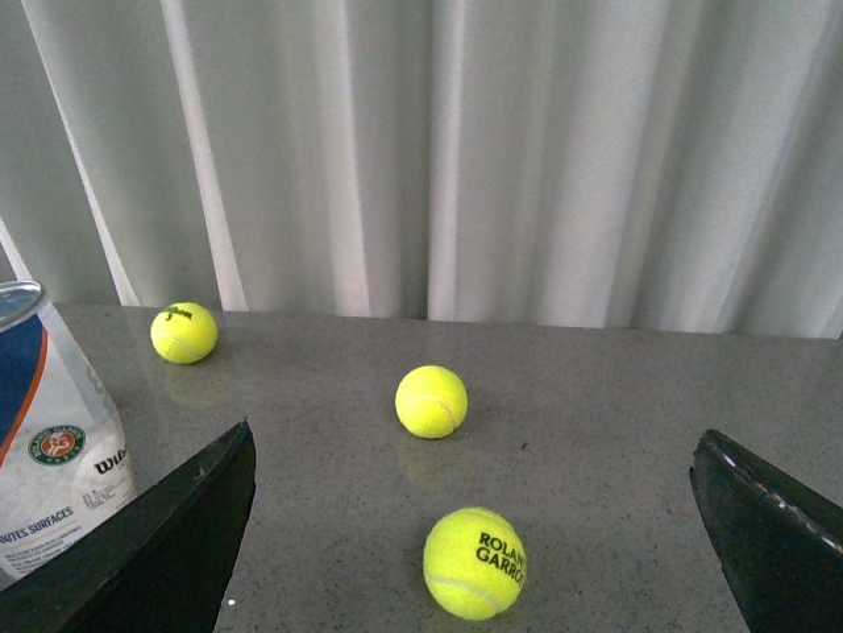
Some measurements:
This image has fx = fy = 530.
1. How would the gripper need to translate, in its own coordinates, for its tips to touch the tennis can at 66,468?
196 mm to the left; 135 mm down; 123 mm forward
